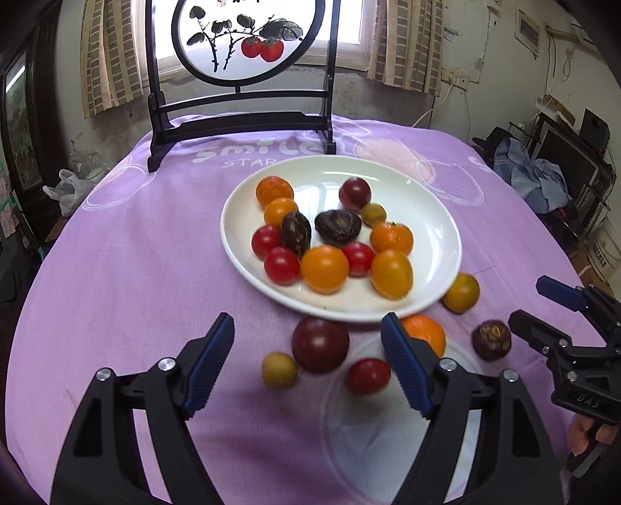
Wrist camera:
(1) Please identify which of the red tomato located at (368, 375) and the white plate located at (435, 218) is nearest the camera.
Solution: red tomato
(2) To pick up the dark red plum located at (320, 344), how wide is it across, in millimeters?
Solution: 38
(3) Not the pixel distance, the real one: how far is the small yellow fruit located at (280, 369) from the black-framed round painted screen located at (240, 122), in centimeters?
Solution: 43.3
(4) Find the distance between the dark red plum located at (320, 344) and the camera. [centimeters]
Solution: 14.4
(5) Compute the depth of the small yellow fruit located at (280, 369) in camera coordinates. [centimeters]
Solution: 14.4
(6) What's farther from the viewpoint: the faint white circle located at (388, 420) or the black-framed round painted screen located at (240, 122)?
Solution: black-framed round painted screen
